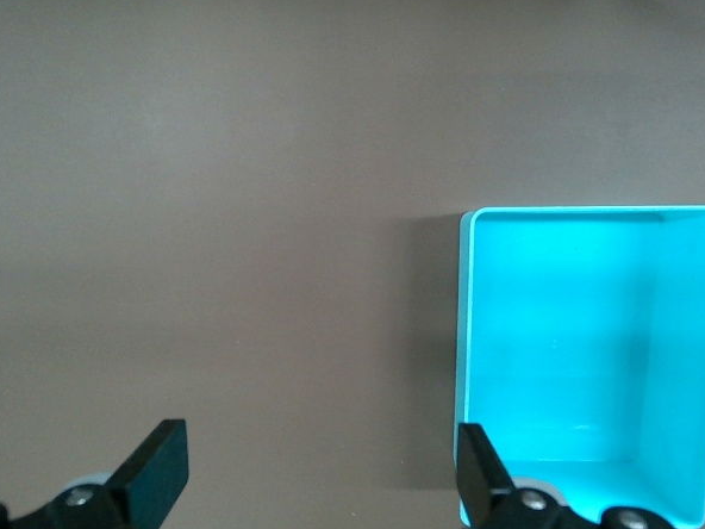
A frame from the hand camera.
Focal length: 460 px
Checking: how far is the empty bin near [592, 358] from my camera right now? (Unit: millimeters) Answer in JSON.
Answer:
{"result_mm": 529}
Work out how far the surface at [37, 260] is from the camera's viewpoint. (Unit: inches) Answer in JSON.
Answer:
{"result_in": 21}
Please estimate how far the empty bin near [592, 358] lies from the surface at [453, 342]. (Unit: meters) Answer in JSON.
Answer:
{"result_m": 0.16}
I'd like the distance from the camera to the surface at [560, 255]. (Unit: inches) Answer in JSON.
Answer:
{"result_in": 20}
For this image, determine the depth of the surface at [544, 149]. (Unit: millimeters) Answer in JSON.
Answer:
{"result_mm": 493}
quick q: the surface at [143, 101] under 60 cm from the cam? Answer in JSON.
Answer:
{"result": true}
